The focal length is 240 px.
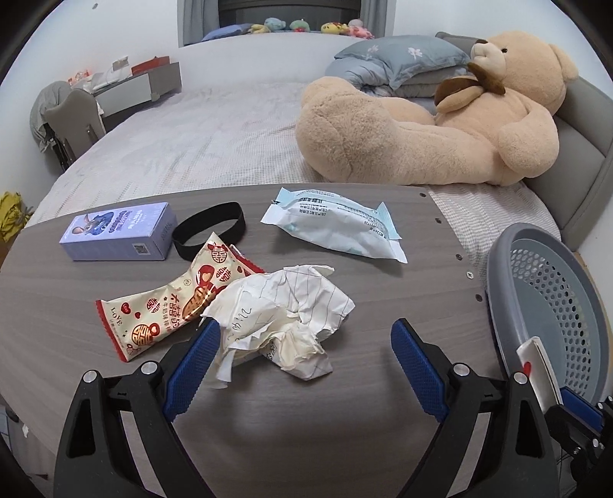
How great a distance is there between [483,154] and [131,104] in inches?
66.96

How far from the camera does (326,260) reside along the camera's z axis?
0.19 meters

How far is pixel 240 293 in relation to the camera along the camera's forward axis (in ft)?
0.40

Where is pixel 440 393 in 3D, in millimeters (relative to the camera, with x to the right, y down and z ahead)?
(46, 47, 61)

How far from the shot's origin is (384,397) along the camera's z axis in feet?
0.39

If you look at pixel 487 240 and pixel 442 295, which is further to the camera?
pixel 487 240

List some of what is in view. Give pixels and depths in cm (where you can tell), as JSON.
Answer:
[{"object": "lilac box", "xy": [119, 232], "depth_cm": 15.6}, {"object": "crumpled paper ball", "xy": [284, 318], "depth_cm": 11.8}, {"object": "bin", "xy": [556, 303]}, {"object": "pale blue packet", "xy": [337, 226], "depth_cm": 17.4}, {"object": "wooden table", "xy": [58, 307]}, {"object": "red-and-cream snack wrapper", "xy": [169, 303], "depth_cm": 13.1}]

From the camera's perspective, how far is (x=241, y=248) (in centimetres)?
19.1

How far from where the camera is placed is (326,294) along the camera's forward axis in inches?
4.49

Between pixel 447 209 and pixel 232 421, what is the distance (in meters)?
0.50

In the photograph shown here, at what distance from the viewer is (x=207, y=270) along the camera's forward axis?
15.0cm

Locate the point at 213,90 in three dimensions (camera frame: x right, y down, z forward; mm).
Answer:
(-588, -1043, 1123)

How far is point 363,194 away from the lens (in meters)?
0.25

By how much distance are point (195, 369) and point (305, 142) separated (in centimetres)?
34.5

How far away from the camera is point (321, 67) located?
120.1 centimetres

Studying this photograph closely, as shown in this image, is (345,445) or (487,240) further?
(487,240)

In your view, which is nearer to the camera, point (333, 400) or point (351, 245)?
point (333, 400)

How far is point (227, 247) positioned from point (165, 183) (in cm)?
40.0
